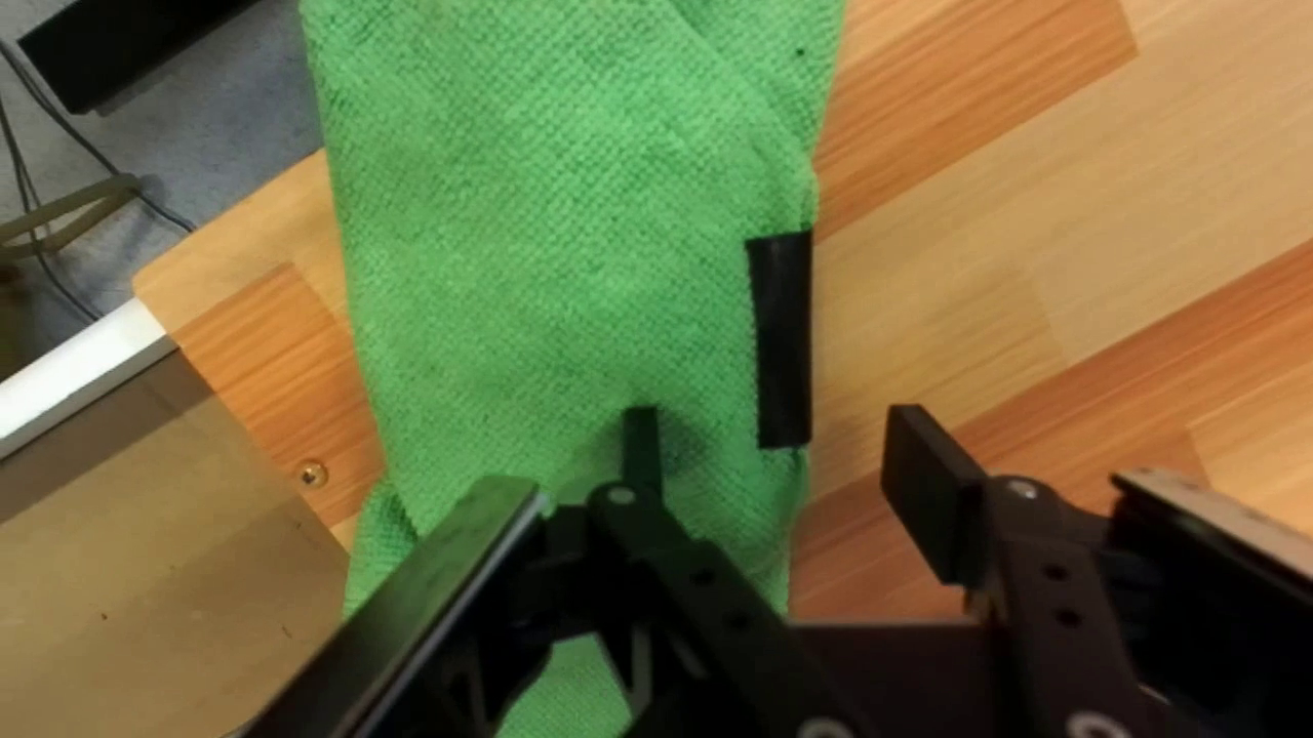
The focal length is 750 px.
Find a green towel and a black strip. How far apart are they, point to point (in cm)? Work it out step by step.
Green towel: at (571, 136), depth: about 14.9 cm
Black strip: at (777, 252), depth: about 16.1 cm
Gap across the image: about 4.7 cm
Depth gap = 16.1 - 14.9 = 1.2 cm
Total distance = sqrt(gap across the image^2 + depth gap^2) = sqrt(4.7^2 + 1.2^2) = 4.9 cm
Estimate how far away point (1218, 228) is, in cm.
17.5
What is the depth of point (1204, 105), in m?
0.167
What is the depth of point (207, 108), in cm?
71.6
